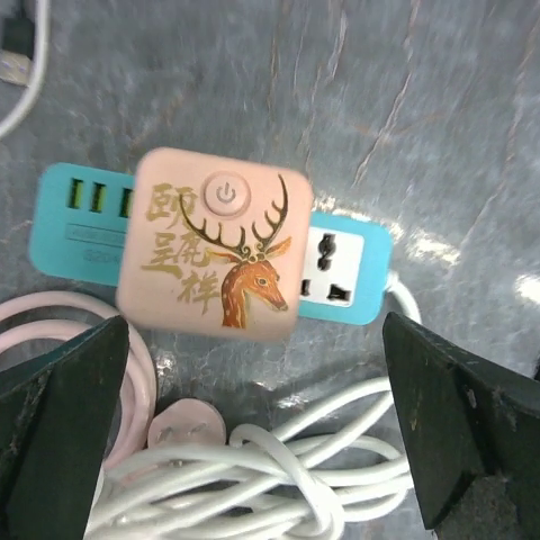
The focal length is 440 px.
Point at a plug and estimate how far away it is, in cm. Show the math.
Position in the image: (18, 27)
Edge pixels: (1, 40), (34, 44)
Span in the image = √((34 - 1)² + (44 - 40)²) = 33 px
Actual span ≈ 1.4 cm
Depth = focal length × actual span / span in the image = 440 × 1.4 / 33 = 18.7 cm
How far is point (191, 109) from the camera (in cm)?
22.0
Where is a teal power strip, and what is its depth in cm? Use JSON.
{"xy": [82, 201], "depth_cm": 18.7}
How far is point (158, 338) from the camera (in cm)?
22.6
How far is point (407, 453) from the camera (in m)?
0.13
